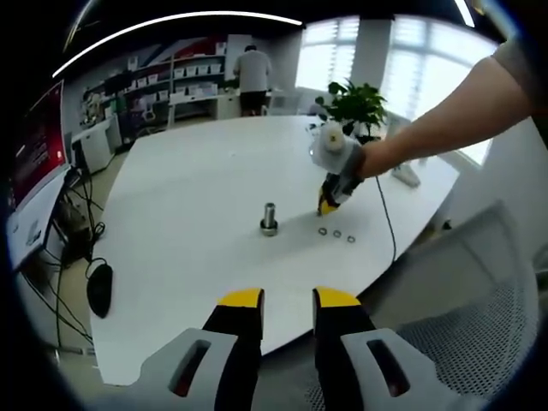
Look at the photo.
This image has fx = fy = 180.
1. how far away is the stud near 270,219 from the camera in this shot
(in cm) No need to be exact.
Depth: 34 cm.
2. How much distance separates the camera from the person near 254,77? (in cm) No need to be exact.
Maybe 209 cm.
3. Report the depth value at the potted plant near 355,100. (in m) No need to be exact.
Estimated at 0.78 m.
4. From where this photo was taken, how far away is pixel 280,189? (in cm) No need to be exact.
I'd estimate 48 cm.
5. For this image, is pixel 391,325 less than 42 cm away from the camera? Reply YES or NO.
YES.
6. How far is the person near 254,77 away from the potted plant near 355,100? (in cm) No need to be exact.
Just about 203 cm.
